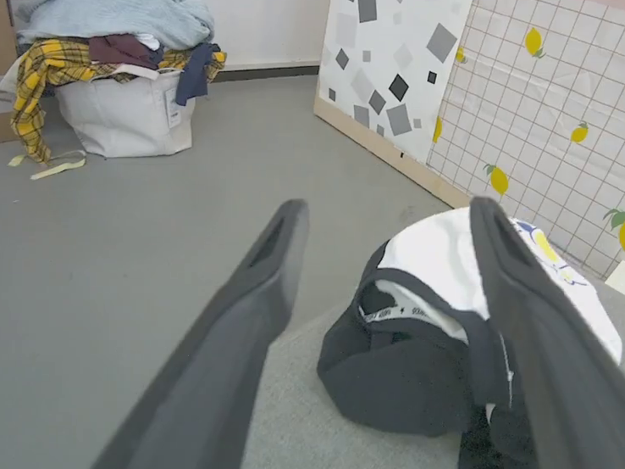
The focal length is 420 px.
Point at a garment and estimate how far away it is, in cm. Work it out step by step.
Pixel: (101, 5)
Opposite edges: (36, 1), (209, 10)
Apparent size = sqrt((209 - 36)**2 + (10 - 1)**2) = 173 px
Physical size ~ 44.9 cm
Distance from the camera = focal length * physical size / apparent size = 420 * 44.9 / 173 = 109.0 cm
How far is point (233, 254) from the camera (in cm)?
96.0
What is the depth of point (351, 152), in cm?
148.6
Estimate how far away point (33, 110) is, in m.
1.020
